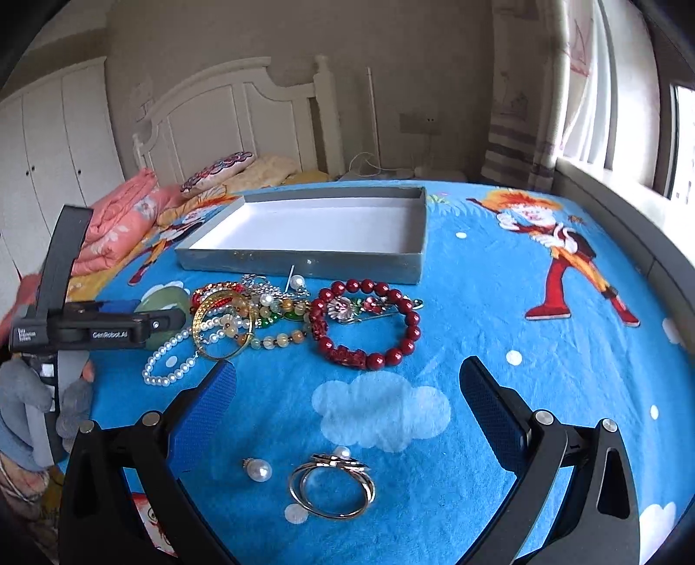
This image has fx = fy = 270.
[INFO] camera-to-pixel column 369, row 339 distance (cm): 18.9
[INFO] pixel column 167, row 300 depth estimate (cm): 24.5
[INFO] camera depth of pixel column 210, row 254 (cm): 26.4
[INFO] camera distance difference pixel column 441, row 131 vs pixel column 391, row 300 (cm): 72.5
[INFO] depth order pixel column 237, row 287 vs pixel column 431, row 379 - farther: pixel column 237, row 287
